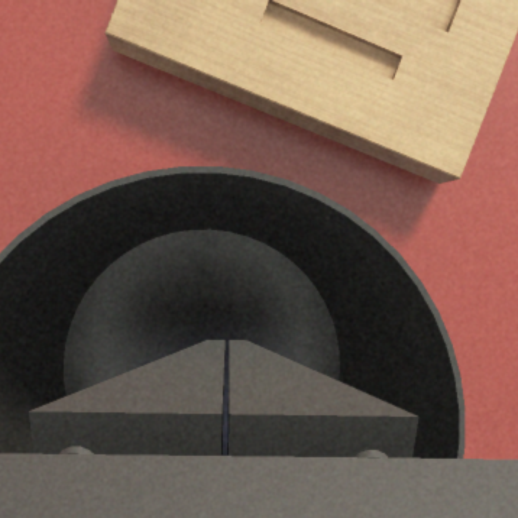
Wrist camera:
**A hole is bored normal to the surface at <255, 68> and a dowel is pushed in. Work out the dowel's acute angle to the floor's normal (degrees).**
0 deg.

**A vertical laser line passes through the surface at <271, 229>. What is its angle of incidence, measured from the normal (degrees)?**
72 deg.

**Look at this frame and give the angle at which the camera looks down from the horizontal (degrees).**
85 deg.

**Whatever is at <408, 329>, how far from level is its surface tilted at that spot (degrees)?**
87 deg.

